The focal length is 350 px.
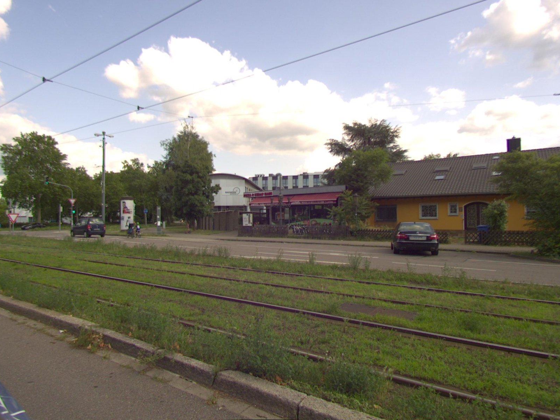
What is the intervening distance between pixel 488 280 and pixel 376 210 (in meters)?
23.2

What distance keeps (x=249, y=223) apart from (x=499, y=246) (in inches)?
709

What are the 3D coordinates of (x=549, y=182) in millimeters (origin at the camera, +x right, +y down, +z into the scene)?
(10501, -1047, 14048)

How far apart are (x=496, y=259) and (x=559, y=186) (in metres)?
3.44

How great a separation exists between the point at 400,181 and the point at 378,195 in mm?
3868

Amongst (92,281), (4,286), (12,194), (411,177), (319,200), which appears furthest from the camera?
(12,194)

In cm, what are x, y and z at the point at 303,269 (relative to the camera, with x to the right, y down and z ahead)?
(65, 163, 984)

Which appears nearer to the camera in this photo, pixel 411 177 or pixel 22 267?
pixel 22 267

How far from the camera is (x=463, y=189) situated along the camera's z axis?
2754 cm

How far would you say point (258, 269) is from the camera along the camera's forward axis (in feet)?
32.9

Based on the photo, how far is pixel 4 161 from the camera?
205ft

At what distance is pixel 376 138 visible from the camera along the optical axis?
57.8 m

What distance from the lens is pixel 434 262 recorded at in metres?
13.0

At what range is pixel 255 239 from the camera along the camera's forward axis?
91.8 feet

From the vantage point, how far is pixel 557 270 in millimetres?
11214

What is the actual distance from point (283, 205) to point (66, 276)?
23156 millimetres

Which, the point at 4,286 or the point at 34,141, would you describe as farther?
the point at 34,141

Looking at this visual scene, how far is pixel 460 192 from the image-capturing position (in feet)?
89.7

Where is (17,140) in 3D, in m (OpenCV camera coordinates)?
(-51.07, -13.13, 65.93)

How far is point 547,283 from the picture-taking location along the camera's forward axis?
8.48m

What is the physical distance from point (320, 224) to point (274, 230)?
513 cm

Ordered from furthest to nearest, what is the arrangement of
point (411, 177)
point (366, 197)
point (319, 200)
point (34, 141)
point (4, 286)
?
1. point (34, 141)
2. point (411, 177)
3. point (319, 200)
4. point (366, 197)
5. point (4, 286)

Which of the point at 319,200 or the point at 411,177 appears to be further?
the point at 411,177
